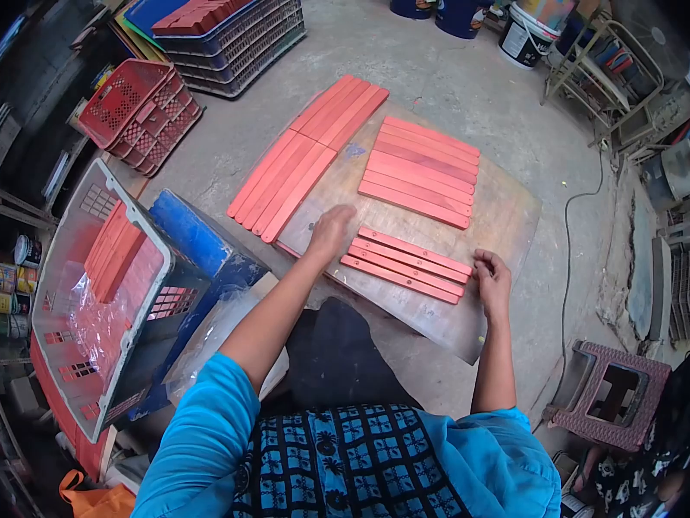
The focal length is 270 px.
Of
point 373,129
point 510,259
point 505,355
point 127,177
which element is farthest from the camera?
point 127,177

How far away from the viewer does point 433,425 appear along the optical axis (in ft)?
0.71

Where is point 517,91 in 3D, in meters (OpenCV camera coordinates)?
(0.856, -0.837, 0.910)

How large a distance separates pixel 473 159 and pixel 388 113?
215 millimetres

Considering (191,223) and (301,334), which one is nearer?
(301,334)

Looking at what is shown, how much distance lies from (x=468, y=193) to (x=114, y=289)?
0.80 m

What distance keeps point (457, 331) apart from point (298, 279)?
31.9 centimetres

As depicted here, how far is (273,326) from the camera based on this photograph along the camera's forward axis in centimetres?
31.0

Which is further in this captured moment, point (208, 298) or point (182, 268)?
point (208, 298)

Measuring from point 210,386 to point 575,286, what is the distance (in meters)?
1.24

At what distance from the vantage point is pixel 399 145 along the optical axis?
0.51 metres

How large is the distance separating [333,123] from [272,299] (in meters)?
0.40

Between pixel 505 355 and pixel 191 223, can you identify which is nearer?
pixel 505 355

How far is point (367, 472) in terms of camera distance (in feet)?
0.60

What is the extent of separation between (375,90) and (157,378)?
34.95 inches

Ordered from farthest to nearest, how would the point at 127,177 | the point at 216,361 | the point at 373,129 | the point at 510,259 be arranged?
the point at 127,177 > the point at 373,129 > the point at 510,259 > the point at 216,361

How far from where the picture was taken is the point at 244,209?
49.4cm

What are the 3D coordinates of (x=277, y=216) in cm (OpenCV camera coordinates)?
(-12.9, -8.1, 49.0)

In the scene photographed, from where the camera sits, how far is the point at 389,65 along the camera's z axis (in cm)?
94.6

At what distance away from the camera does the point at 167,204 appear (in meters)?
0.56

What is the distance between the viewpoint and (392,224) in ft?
1.63

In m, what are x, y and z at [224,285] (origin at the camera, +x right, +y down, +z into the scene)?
(-0.276, 0.060, 0.563)

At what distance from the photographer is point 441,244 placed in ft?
1.59
